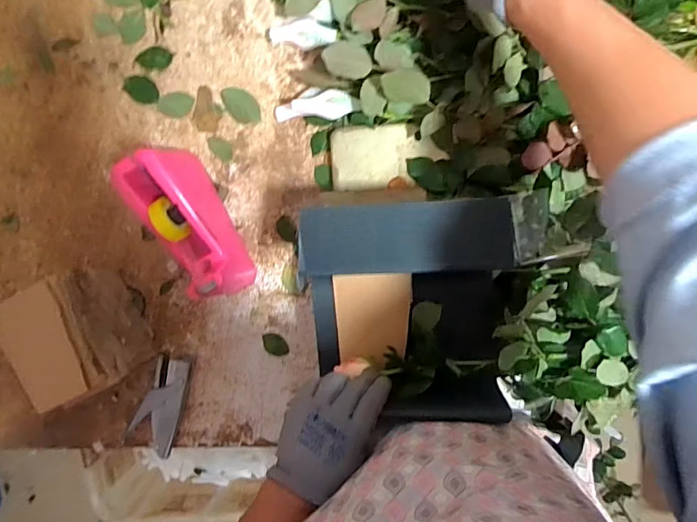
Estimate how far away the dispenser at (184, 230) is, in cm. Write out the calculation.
Endpoints: (139, 149), (240, 291)
Actual size ≈ 22.0 cm
Size in pixels = √((240 − 139)² + (291 − 149)²) = 174 px
Focal length ≈ 440 px
Distance from the camera = focal length × actual size ÷ size in pixels = 440 × 22.0 ÷ 174 = 55.6 cm
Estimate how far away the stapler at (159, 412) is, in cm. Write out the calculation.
Endpoints: (189, 358), (159, 457)
Actual size ≈ 14.7 cm
Size in pixels = √((189 − 159)² + (457 − 358)²) = 103 px
Distance from the camera = focal length × actual size ÷ size in pixels = 440 × 14.7 ÷ 103 = 62.8 cm
